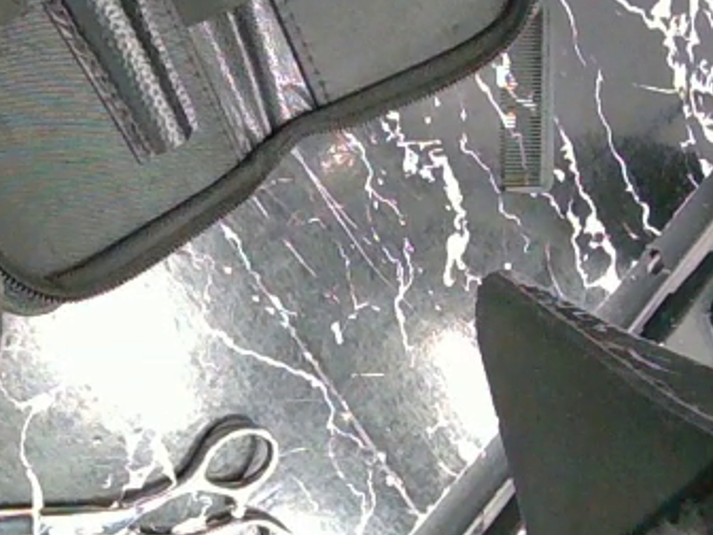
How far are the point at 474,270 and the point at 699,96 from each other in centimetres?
16.2

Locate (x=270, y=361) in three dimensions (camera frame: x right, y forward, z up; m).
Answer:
(-0.030, 0.292, -0.033)

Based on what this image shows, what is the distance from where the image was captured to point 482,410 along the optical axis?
35.7 cm

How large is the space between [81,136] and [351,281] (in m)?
0.118

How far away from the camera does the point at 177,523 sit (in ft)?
0.914

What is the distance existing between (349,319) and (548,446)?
18.9 cm

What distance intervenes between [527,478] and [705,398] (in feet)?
0.140

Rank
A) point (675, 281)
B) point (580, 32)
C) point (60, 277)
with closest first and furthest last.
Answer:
point (60, 277) → point (580, 32) → point (675, 281)

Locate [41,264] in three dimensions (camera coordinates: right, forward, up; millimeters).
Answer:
(-87, 221, 1)

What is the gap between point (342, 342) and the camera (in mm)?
310

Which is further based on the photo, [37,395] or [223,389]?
[223,389]

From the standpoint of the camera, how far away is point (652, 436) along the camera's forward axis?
9.4 cm

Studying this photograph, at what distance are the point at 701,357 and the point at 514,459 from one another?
1.098 feet

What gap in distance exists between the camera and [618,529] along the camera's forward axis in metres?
0.103

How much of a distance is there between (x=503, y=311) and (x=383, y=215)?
0.568 feet

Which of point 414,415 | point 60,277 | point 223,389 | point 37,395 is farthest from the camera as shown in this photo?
point 414,415

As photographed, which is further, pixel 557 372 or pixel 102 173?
pixel 102 173

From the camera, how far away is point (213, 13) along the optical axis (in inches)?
9.88

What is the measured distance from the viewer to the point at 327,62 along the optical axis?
10.72 inches

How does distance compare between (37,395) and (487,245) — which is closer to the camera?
(37,395)

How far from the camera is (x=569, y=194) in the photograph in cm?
37.2

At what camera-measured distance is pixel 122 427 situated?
0.862ft

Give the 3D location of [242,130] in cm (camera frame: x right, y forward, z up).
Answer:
(-3.7, 26.4, 4.4)
